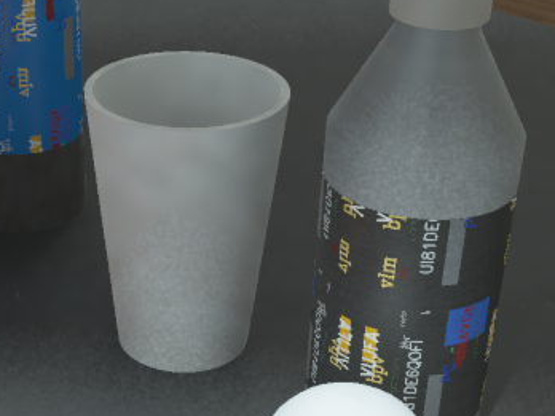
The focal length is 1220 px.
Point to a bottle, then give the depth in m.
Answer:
(418,206), 0.374 m

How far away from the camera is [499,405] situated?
460 mm

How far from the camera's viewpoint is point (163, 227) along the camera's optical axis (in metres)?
0.429

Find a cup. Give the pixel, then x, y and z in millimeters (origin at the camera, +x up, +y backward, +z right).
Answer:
[185,198], at (3, -422, -32)

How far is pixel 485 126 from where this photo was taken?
373mm

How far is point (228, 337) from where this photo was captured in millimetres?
466
